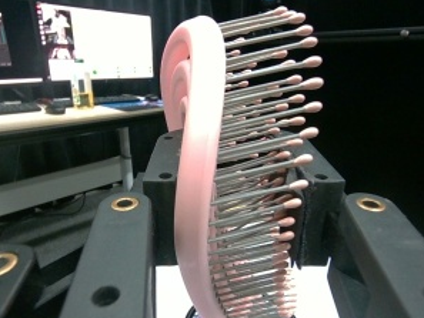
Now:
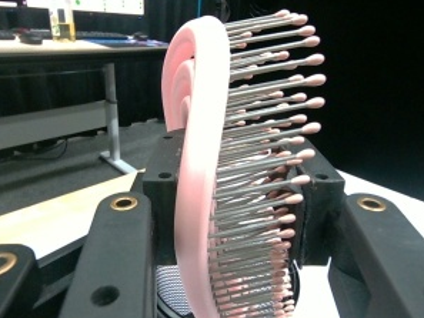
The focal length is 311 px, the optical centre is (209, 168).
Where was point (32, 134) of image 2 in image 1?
[53, 193]
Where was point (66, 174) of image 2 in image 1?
[84, 228]
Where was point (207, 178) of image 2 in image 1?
moved
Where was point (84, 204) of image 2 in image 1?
hidden
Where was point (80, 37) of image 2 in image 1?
[97, 103]
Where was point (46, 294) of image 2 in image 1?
on the gripper
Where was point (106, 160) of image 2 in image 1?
hidden
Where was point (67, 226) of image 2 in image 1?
hidden
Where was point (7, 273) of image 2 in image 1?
on the gripper
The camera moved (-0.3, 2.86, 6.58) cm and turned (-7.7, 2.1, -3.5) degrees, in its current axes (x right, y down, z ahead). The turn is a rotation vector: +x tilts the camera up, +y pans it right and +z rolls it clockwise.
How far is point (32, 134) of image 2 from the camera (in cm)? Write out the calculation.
Match in image 1: (53, 193)
Lens distortion: small
Without the rotation = (53, 193) rotated by (7.7, -2.1, 3.5) degrees = (38, 141)
Disparity in y = 141 - 134 = 7 px, too small to triangulate
Depth ≈ 152.0 cm
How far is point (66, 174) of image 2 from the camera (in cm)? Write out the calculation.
Match in image 1: (84, 228)
Lens distortion: small
Without the rotation = (84, 228) rotated by (7.7, -2.1, 3.5) degrees = (70, 178)
Disparity in x = 70 - 66 = 4 px, too small to triangulate
Depth ≈ 175.1 cm
